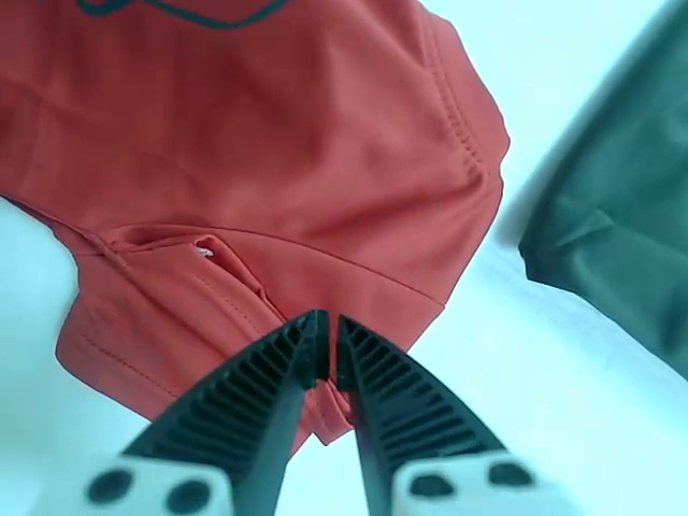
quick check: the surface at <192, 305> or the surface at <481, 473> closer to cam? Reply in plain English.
Of the surface at <192, 305> and the surface at <481, 473>, the lower depth value goes to the surface at <481, 473>.
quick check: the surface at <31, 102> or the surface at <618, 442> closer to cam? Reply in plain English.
Of the surface at <31, 102> and the surface at <618, 442>, the lower depth value goes to the surface at <31, 102>.
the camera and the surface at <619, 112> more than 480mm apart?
no
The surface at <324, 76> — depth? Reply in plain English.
Looking through the camera, the surface at <324, 76> is about 181mm away.
